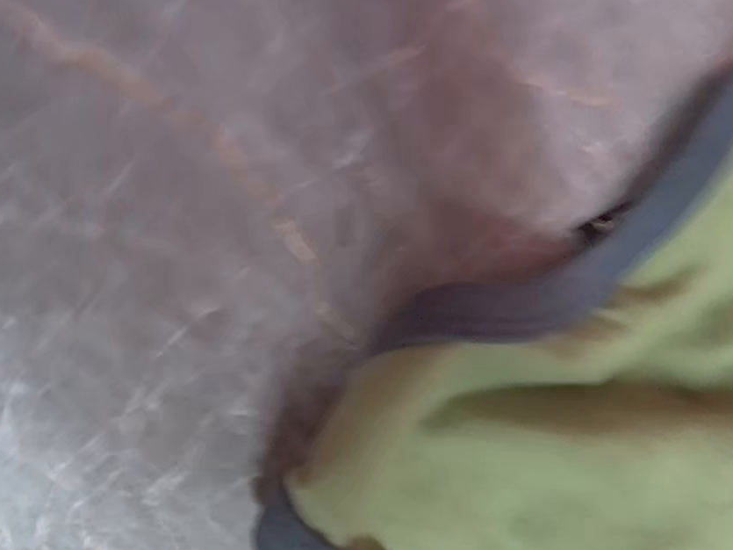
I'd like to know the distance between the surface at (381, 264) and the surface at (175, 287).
5.4 cm.
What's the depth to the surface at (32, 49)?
15.2 cm.
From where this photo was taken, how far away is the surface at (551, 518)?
17.3 cm.
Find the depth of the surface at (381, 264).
17.5 cm.
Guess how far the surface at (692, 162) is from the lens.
19.7 cm.
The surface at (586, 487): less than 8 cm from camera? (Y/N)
N.
